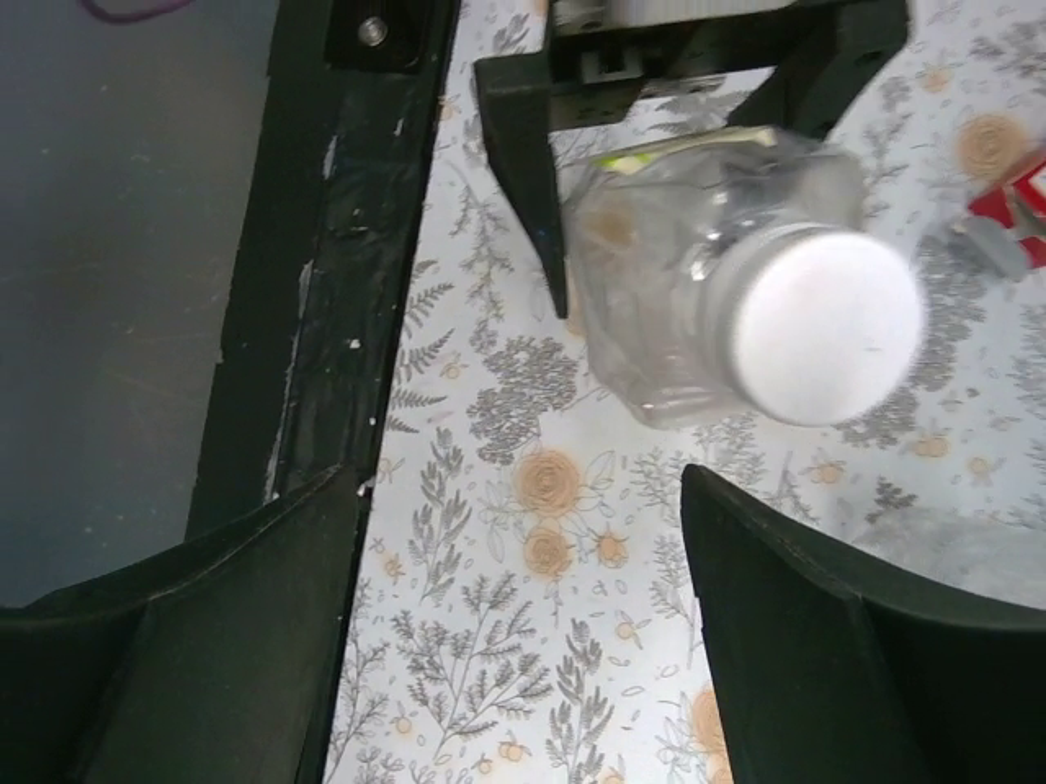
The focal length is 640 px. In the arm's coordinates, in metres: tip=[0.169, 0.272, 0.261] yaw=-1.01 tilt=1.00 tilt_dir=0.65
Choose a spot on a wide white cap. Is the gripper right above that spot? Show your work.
Wide white cap: pixel (826, 325)
Where the gripper would land: (575, 481)
Error right in the image ≈ 0.063 m
Error up in the image ≈ 0.030 m
Image right, in the arm's axes = (cos(yaw), sin(yaw)) = (cos(-1.01), sin(-1.01)) = (0.532, -0.847)
Image up, in the arm's axes = (-sin(yaw), cos(yaw)) = (0.847, 0.532)
Move = error right × image right + error up × image up = 0.063 × (0.532, -0.847) + 0.030 × (0.847, 0.532) = (0.059, -0.037) m
Target = tip + move = (0.169, 0.272) + (0.059, -0.037) = (0.228, 0.235) m
Distance to move = √(0.059² + (-0.037)²) = 0.070 m
Lined up (within 0.02 m)? 0.070 ≥ 0.02, so no
